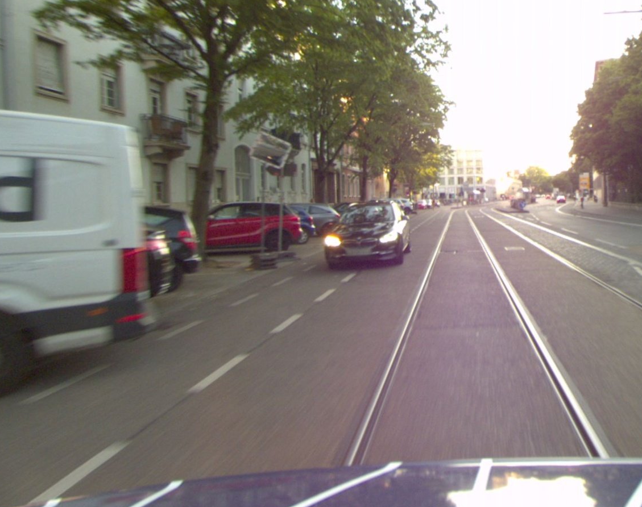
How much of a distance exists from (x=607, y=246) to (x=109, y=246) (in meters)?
13.1

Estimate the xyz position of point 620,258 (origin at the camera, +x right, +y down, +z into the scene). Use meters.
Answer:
(7.37, 0.23, 11.39)

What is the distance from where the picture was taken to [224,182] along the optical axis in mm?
27467

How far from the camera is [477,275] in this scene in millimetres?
10323

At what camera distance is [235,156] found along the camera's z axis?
93.7 ft

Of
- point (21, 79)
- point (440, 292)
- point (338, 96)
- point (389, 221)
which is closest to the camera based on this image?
point (440, 292)

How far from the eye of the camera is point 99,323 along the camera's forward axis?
5821 millimetres

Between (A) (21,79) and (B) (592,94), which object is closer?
(A) (21,79)

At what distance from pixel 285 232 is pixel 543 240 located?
8632 mm

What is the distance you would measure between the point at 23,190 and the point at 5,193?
13 cm

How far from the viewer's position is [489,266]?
1196 centimetres

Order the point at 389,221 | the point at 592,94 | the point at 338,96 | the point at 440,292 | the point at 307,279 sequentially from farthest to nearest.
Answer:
the point at 592,94 → the point at 338,96 → the point at 389,221 → the point at 307,279 → the point at 440,292

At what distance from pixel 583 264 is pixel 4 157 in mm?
10053

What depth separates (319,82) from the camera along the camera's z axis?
72.5 feet

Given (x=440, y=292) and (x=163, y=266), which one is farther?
(x=440, y=292)

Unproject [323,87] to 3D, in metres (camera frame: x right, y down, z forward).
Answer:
(0.34, -7.42, 23.80)

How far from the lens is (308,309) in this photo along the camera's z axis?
29.6 feet

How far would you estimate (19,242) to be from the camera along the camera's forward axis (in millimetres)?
5642

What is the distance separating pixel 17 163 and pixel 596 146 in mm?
38829

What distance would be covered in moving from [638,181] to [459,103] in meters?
18.8

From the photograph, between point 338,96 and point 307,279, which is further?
point 338,96

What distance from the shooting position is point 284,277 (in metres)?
13.2

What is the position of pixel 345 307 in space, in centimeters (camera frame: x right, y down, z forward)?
(52, 86, 883)
